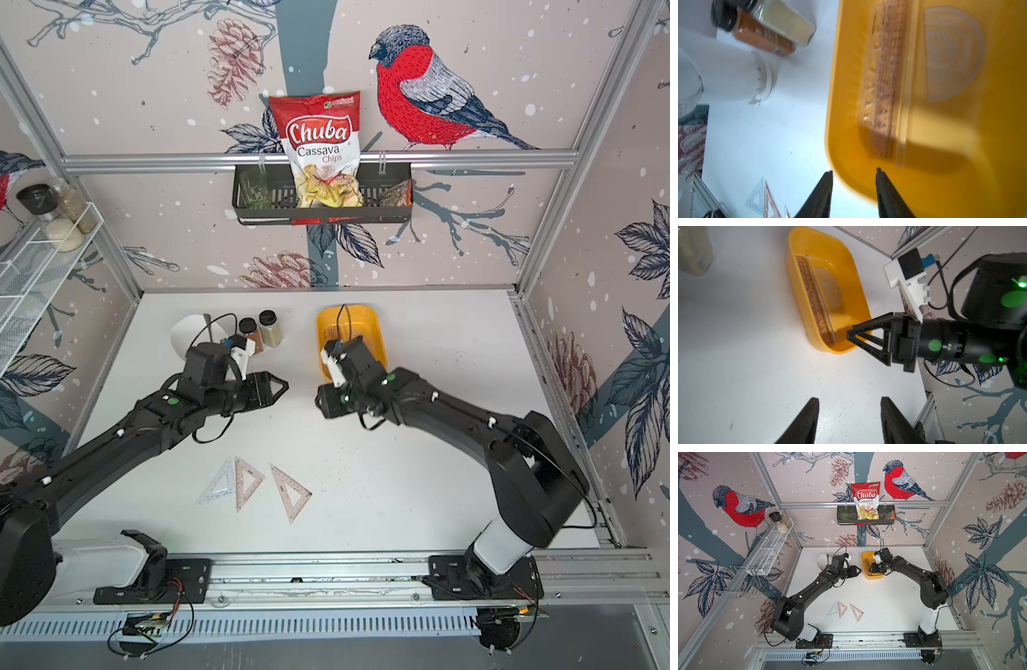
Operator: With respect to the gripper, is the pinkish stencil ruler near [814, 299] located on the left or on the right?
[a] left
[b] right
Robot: a
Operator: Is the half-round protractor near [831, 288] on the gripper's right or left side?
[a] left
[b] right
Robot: a
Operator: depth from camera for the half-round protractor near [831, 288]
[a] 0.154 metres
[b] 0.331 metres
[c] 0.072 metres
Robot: b
